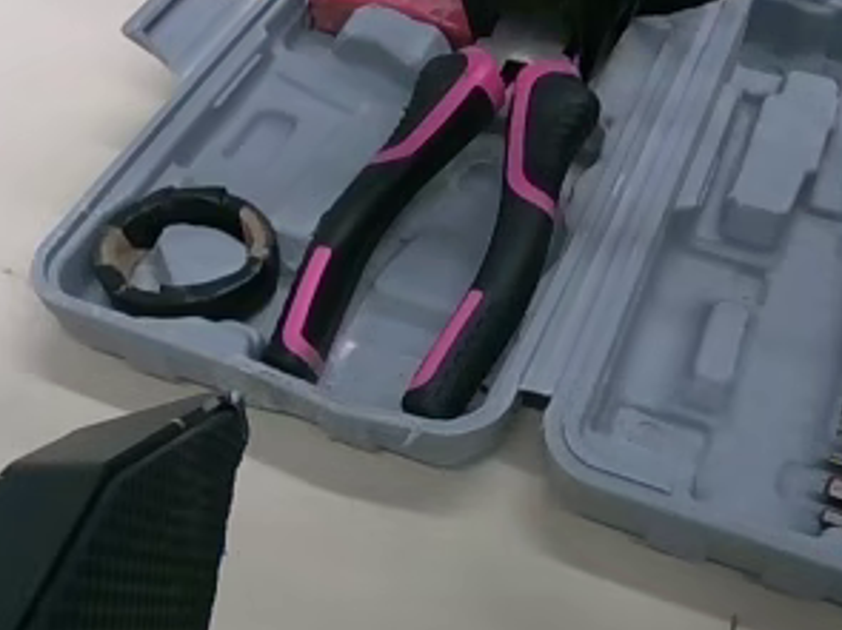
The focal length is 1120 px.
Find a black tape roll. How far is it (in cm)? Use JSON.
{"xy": [204, 206], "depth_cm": 28.0}
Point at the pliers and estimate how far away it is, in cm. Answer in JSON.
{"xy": [458, 98], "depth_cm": 28.4}
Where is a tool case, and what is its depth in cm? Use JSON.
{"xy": [712, 300], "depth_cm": 27.4}
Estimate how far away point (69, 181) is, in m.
0.306
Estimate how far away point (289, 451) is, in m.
0.253
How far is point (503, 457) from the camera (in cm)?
25.5
